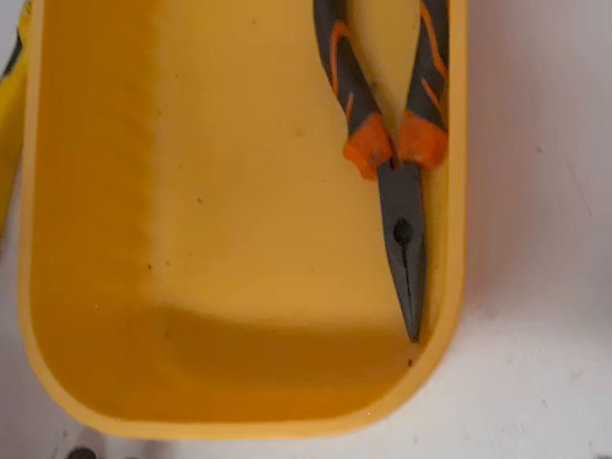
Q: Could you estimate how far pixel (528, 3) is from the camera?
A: Around 28.3cm.
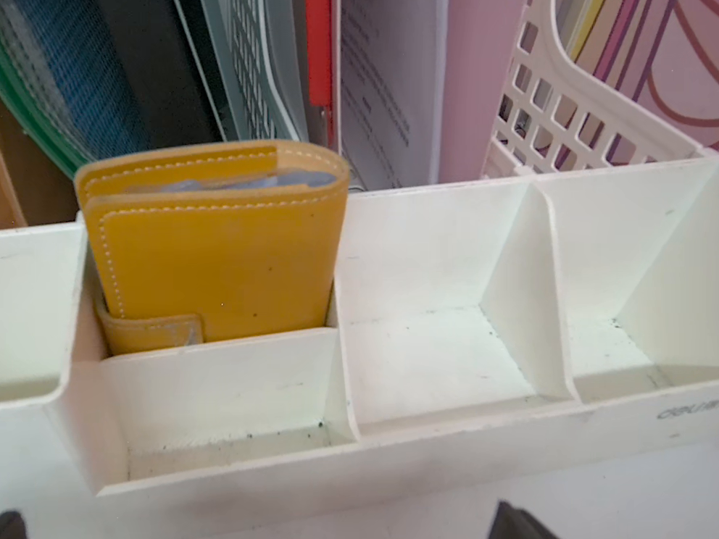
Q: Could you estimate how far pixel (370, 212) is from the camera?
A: Around 18.6cm.
